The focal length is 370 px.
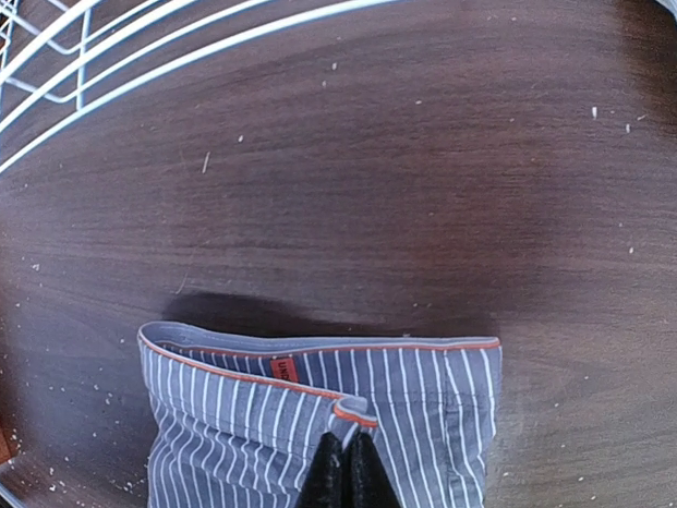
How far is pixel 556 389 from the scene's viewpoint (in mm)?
127

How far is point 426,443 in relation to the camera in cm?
13.3

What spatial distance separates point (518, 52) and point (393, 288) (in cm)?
10.8

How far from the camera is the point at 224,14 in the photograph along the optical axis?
14.9 centimetres

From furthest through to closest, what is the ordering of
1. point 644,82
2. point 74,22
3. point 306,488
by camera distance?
1. point 74,22
2. point 644,82
3. point 306,488

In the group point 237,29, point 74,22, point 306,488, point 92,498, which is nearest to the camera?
point 306,488

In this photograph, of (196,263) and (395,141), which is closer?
(395,141)

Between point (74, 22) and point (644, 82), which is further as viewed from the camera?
point (74, 22)

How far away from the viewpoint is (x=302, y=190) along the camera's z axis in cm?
14.7

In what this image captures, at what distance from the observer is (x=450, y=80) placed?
0.13 metres

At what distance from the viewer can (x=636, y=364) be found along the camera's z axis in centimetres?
11.7

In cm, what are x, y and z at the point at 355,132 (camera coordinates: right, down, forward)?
(0.7, -4.7, 13.9)

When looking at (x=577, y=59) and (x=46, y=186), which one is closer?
(x=577, y=59)

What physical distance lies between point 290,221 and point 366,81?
65 millimetres

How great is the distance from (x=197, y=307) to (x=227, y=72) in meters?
0.11

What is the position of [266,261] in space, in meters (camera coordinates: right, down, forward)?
(-0.030, 0.003, 0.153)

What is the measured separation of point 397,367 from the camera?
13.4 cm

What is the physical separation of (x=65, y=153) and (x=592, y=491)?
0.35 meters

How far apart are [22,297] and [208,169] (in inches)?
7.98

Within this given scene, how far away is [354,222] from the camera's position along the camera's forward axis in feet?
0.47

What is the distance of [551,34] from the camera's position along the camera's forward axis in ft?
0.38

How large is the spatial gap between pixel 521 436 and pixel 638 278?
0.08 metres

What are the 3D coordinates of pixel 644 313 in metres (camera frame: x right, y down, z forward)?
(0.126, 0.025, 0.115)
